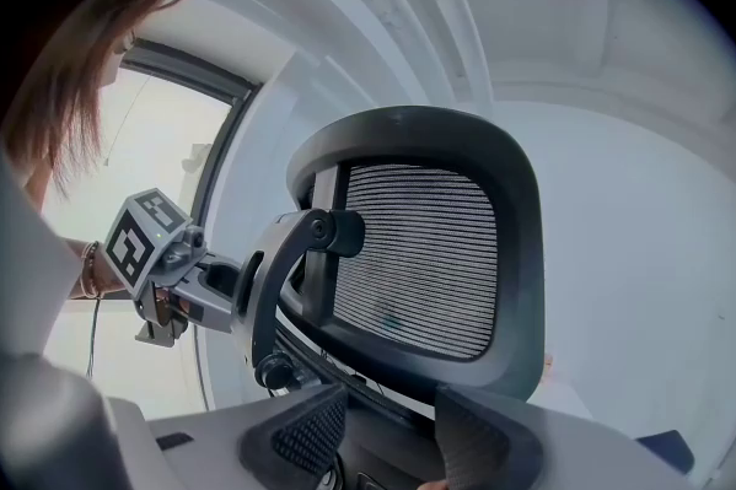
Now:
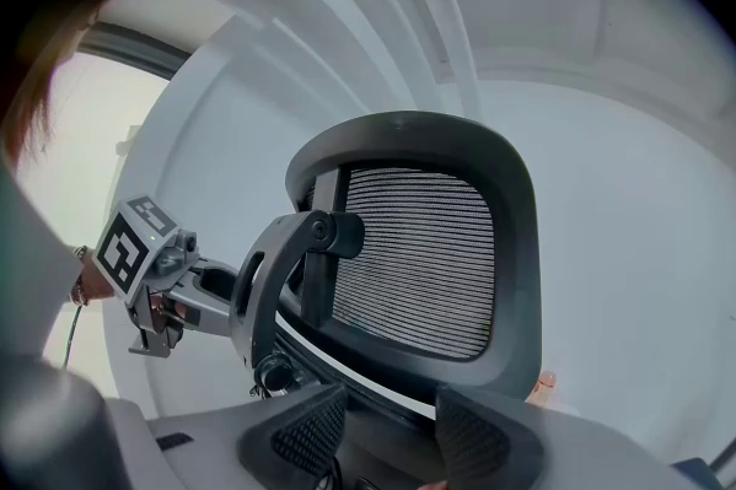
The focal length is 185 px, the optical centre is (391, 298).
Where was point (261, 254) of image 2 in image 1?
on the gripper
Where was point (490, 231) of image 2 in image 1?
moved
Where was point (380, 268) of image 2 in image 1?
moved
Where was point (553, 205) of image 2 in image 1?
[556, 224]
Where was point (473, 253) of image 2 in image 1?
moved
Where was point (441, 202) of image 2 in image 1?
moved
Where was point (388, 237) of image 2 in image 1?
moved
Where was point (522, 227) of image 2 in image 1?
moved
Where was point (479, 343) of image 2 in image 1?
moved
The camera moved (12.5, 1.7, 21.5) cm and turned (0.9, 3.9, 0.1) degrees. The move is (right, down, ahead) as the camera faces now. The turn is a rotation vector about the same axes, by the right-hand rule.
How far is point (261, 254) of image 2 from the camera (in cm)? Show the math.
Same point in image 1: it moves with the camera, so can't triangulate
Depth by eye ≈ 11.2 cm
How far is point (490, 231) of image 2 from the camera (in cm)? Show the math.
Same point in image 1: it moved, so can't triangulate
Depth by eye ≈ 9.9 cm
